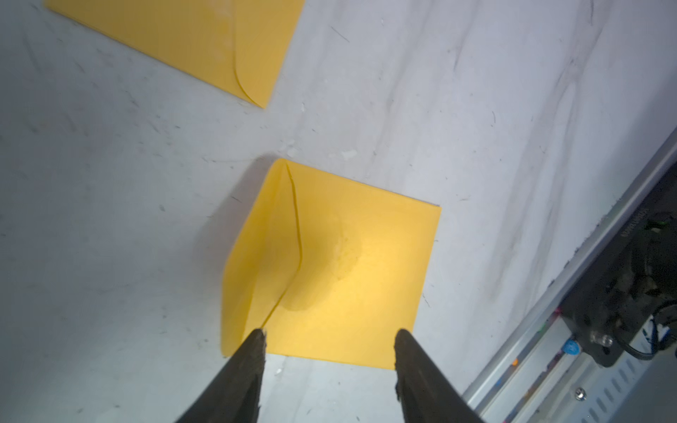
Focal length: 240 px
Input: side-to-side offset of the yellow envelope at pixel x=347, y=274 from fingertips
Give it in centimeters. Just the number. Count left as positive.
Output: -1.0
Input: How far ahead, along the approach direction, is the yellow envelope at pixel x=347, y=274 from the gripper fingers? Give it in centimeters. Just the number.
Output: 5.8
